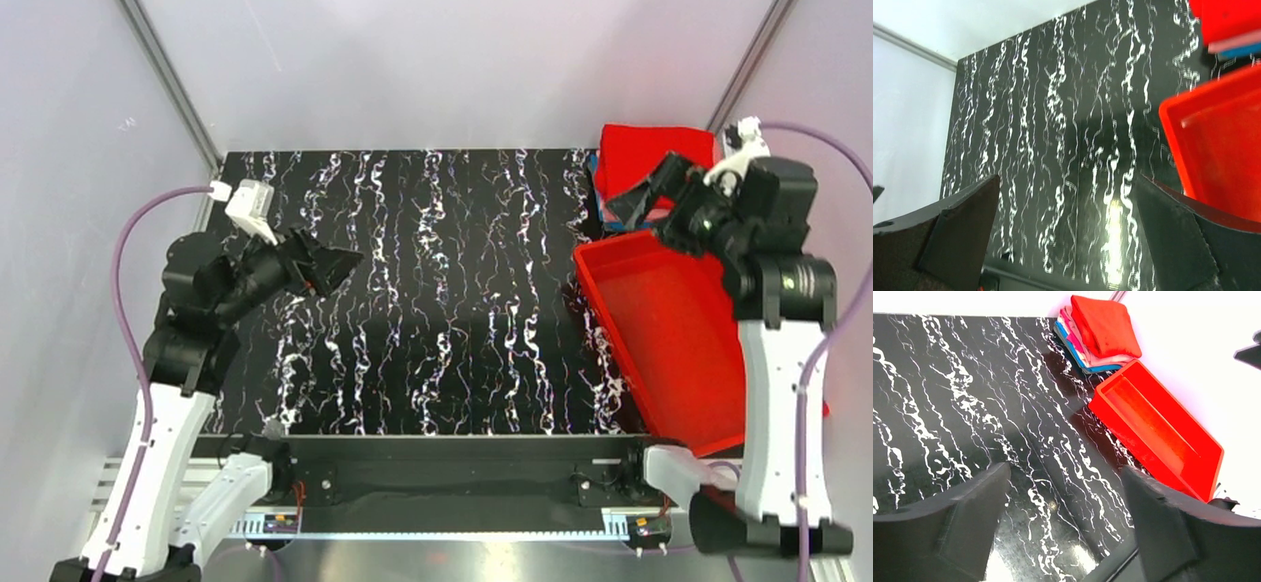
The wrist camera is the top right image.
### Determine the axial distance between the fingertips and the red bin near (1170, 116).
22.9 cm.

### Along the gripper's pointing direction, would the t-shirts near (1227, 24) lie beyond a 70 cm advance?
No.

### Is the t-shirts near (1227, 24) found on the right side of the jaws from the camera's view?
Yes.

